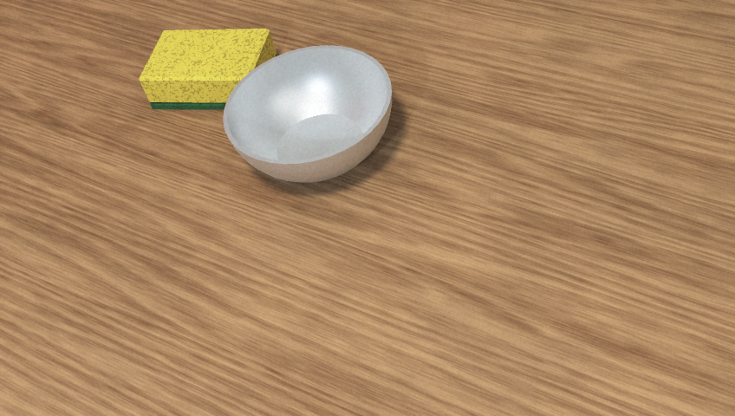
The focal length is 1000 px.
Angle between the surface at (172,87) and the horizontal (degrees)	90 deg
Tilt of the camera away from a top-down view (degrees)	43 deg
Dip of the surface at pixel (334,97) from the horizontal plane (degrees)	48 deg
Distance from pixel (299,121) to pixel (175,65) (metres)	0.104 metres
